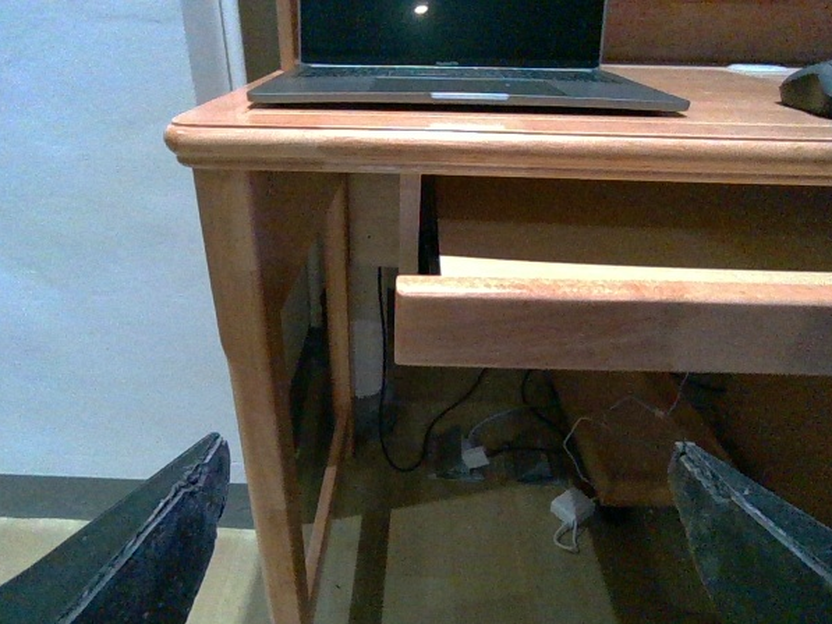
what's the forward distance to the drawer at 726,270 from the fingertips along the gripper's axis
24.5 centimetres in the pointing direction.
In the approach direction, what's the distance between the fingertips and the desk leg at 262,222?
It's 28.6 centimetres.
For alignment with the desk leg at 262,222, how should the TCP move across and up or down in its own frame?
The in-plane displacement from the gripper axis to the desk leg at 262,222 amounts to 10.0 centimetres left and 4.7 centimetres down.
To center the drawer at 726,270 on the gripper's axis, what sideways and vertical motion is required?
In the tool frame, pointing the fingers straight at the drawer at 726,270 calls for a shift of 19.7 centimetres right and 6.5 centimetres down.
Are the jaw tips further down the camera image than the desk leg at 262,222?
Yes.
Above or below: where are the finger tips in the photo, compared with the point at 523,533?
In the photo, the finger tips are above the point at 523,533.
